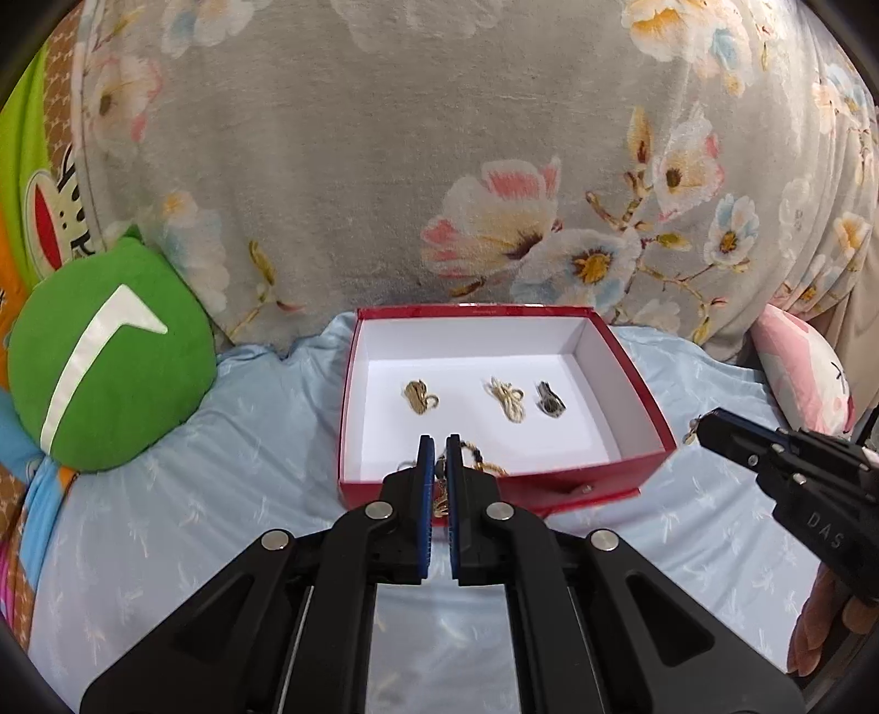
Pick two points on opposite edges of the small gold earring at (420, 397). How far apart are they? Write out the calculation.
True size ≈ 4.2 cm
Opposite edges: (407, 384), (430, 408)
Size in the image = √((430 - 407)² + (408 - 384)²) = 33 px
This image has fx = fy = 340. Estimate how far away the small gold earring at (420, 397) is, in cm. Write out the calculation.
Distance = focal length × true size / size in the image = 340 × 4.2 / 33 = 43.3 cm
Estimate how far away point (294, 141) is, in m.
0.293
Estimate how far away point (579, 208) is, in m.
0.395
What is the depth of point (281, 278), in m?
0.411
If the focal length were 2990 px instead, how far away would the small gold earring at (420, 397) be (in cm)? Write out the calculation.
Distance = focal length × true size / size in the image = 2990 × 4.2 / 33 = 380.5 cm
